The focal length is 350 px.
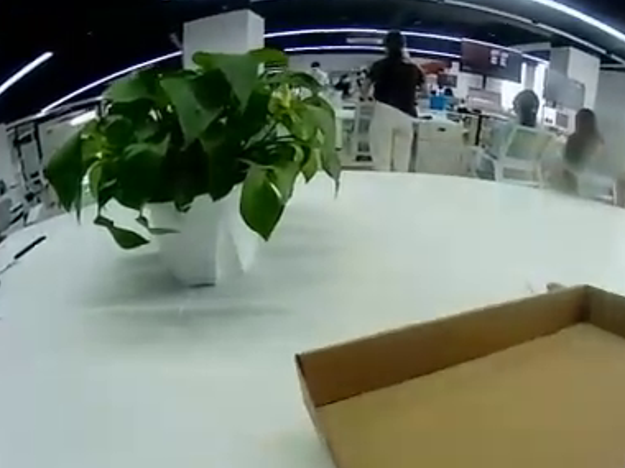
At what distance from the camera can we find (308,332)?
1.133 ft

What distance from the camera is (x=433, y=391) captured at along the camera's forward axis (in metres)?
0.199

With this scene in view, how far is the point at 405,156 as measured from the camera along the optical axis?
2.705 metres

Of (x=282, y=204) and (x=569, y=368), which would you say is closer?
(x=569, y=368)

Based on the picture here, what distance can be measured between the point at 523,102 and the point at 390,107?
0.959 meters

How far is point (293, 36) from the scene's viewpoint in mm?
5388

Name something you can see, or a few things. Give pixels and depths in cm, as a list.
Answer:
- potted green plant [211,133]: 32.4 cm
- table [71,396]: 28.1 cm

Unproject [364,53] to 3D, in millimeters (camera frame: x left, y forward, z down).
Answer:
(-724, 5349, -3175)

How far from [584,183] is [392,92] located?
1.672 metres

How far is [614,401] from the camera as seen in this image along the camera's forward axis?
0.472ft

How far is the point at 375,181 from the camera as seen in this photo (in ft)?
2.784

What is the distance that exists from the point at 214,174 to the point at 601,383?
1.256 ft

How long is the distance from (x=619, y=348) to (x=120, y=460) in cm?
44.3

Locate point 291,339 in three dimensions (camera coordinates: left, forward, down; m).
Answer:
(0.022, 0.339, 0.105)

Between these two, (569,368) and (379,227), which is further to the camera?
(379,227)

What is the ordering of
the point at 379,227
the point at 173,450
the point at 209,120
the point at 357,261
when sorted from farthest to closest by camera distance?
1. the point at 379,227
2. the point at 357,261
3. the point at 209,120
4. the point at 173,450

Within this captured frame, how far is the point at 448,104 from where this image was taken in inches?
179.23

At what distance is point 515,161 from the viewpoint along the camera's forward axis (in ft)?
7.295
